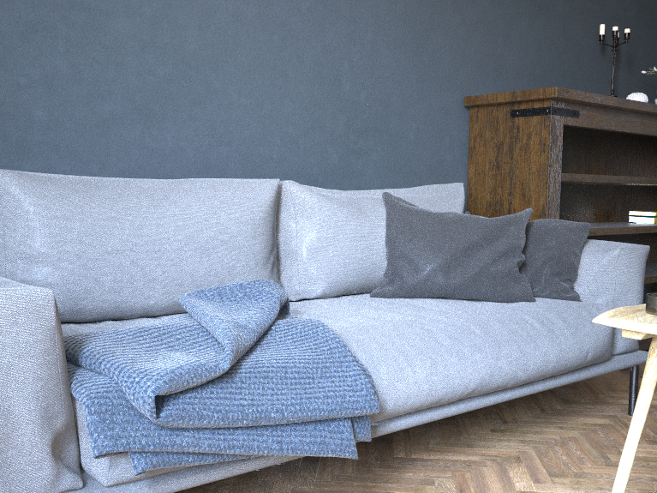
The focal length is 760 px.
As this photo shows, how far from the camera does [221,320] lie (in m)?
1.58

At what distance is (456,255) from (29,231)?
124 centimetres

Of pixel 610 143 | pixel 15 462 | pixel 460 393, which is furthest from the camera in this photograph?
pixel 610 143

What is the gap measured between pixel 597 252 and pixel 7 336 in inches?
78.0

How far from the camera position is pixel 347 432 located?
156 cm

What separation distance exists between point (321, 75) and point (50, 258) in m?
1.35

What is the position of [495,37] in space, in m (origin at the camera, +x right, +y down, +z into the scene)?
(0.75, -0.94, 3.42)

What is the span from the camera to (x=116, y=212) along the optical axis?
1.91 metres

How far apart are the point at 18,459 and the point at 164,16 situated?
154 cm

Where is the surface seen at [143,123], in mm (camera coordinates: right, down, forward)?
(-570, -377, 2334)

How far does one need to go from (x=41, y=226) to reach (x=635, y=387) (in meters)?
2.00

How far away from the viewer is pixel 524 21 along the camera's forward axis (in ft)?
11.7

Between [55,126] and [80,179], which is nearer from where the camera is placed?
[80,179]

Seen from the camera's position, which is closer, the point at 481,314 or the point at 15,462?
the point at 15,462

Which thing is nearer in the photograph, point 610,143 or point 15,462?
point 15,462

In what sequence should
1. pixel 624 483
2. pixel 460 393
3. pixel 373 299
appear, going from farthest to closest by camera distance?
1. pixel 373 299
2. pixel 460 393
3. pixel 624 483

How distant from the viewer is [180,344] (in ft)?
5.15

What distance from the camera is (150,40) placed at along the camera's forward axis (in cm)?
233

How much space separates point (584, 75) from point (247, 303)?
2792 mm

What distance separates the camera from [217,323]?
1.56 meters

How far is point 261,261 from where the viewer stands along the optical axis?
2.19m

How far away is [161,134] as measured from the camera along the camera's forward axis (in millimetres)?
2375

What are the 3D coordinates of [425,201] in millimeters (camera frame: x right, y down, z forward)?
(343, -158, 2701)
